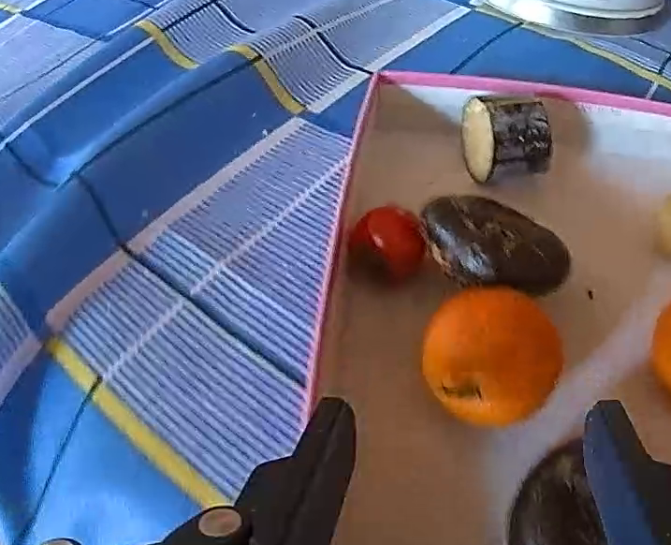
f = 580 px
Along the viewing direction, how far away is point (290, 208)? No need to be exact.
23cm

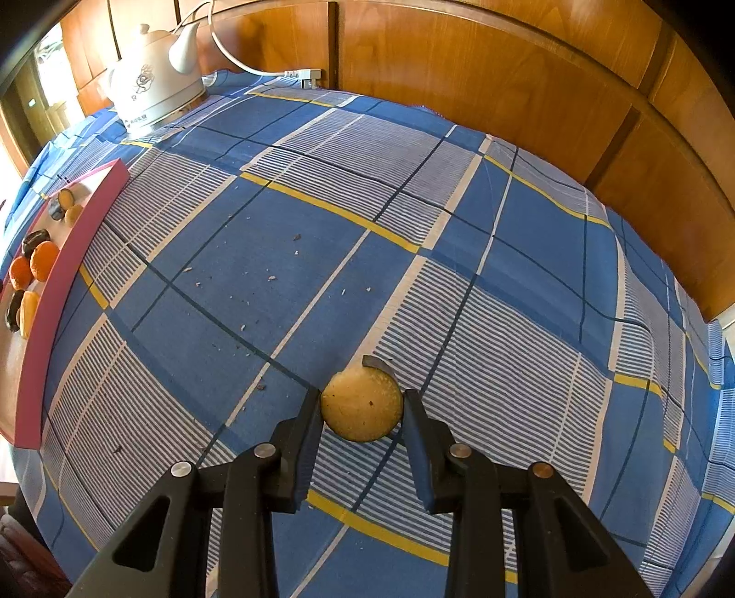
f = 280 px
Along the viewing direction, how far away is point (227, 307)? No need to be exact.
16cm

